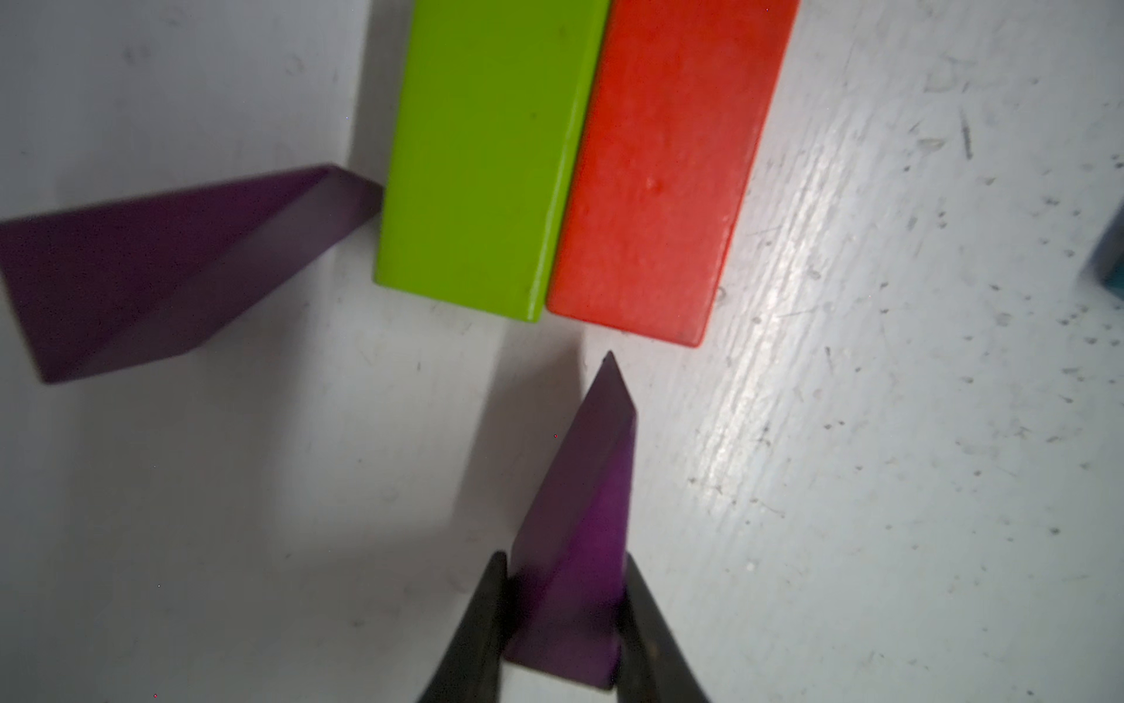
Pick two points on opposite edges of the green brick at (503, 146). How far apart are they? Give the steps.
Actual size ≈ 2.9 cm
Edges: (397, 124), (573, 161)
Size in the image = √((573 − 397)² + (161 − 124)²) = 180 px
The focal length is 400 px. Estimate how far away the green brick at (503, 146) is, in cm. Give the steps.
Distance from the camera = focal length × actual size / size in the image = 400 × 2.9 / 180 = 6.4 cm
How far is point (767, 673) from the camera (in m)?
0.119
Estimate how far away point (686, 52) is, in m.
0.063
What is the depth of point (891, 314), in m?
0.101
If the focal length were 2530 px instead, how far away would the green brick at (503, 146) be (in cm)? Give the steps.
Distance from the camera = focal length × actual size / size in the image = 2530 × 2.9 / 180 = 40.8 cm
